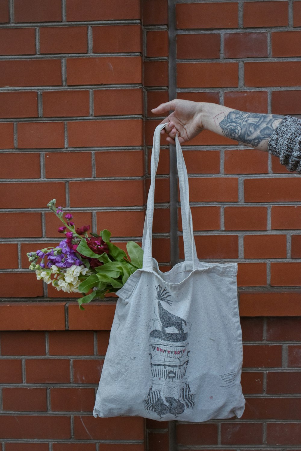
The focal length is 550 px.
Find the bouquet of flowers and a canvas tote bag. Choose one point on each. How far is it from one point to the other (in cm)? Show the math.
Bouquet of flowers: at (85, 261), depth ≈ 133.1 cm
Canvas tote bag: at (174, 331), depth ≈ 131.1 cm
Offset in the image plane ≈ 27.1 cm
Depth offset = 133.1 - 131.1 = 2.0 cm
Total distance = sqrt(offset in the image plane^2 + depth offset^2) = sqrt(27.1^2 + 2.0^2) = 27.2 cm
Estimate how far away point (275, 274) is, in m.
1.600
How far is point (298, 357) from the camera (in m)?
1.627
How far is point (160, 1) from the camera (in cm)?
156.7
